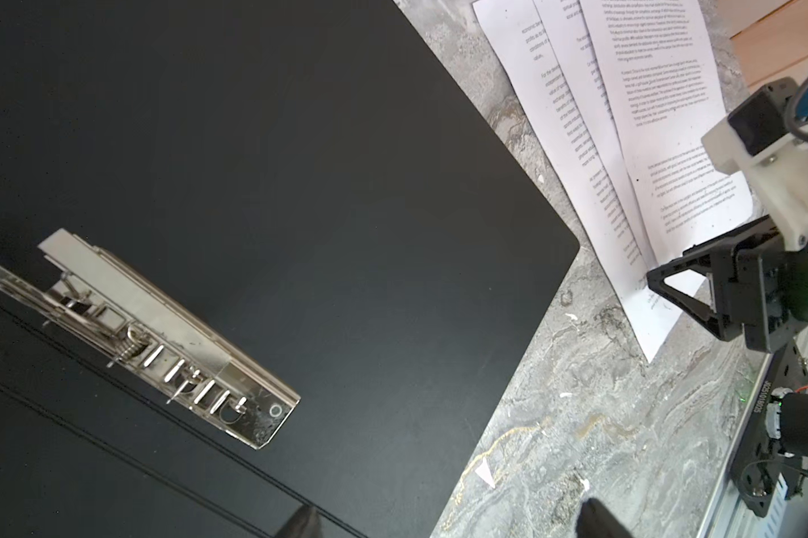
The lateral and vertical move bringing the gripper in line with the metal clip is 13 centimetres left and 2 centimetres up.
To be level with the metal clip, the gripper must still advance 7 centimetres.
